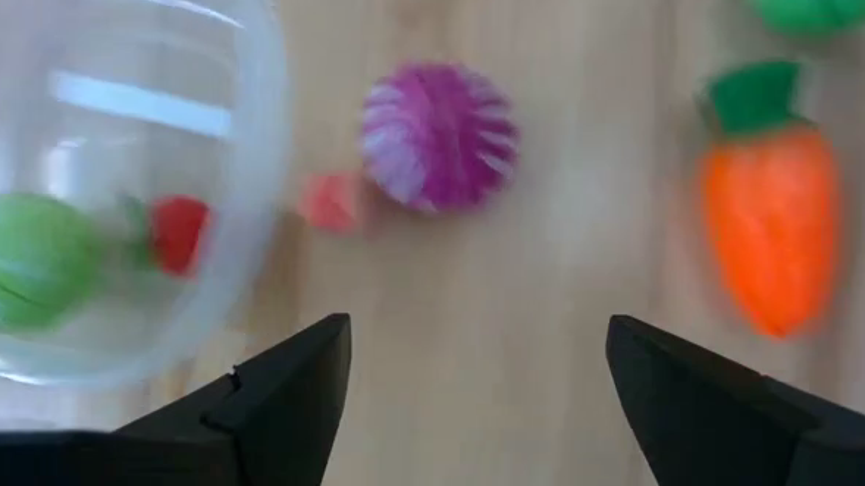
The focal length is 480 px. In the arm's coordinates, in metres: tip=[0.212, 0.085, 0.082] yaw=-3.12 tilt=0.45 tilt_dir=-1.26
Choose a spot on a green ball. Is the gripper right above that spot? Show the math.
Green ball: at (33, 248)
Spot straight below the gripper: (492, 314)
Offset right in the image ≈ -0.159 m
Offset up in the image ≈ 0.024 m
Image right, in the arm's axes = (cos(yaw), sin(yaw)) = (cos(-3.12), sin(-3.12)) = (-1.000, -0.022)
Image up, in the arm's axes = (-sin(yaw), cos(yaw)) = (0.022, -1.000)
Move = offset right × image right + offset up × image up = -0.159 × (-1.000, -0.022) + 0.024 × (0.022, -1.000) = (0.160, -0.021) m
New position = tip + move = (0.212, 0.085) + (0.160, -0.021) = (0.372, 0.064) m
Distance to move = √(0.160² + (-0.021)²) = 0.161 m
Lined up (within 0.02 m)? 0.161 ≥ 0.02, so no
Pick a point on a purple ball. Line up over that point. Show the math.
Purple ball: at (438, 129)
Spot straight below the gripper: (492, 314)
Offset right in the image ≈ -0.016 m
Offset up in the image ≈ 0.061 m
Image right, in the arm's axes = (cos(yaw), sin(yaw)) = (cos(-3.12), sin(-3.12)) = (-1.000, -0.022)
Image up, in the arm's axes = (-sin(yaw), cos(yaw)) = (0.022, -1.000)
Move = offset right × image right + offset up × image up = -0.016 × (-1.000, -0.022) + 0.061 × (0.022, -1.000) = (0.017, -0.061) m
New position = tip + move = (0.212, 0.085) + (0.017, -0.061) = (0.229, 0.024) m
Distance to move = √(0.017² + (-0.061)²) = 0.063 m
Already lined up (within 0.02 m)? 0.063 ≥ 0.02, so no
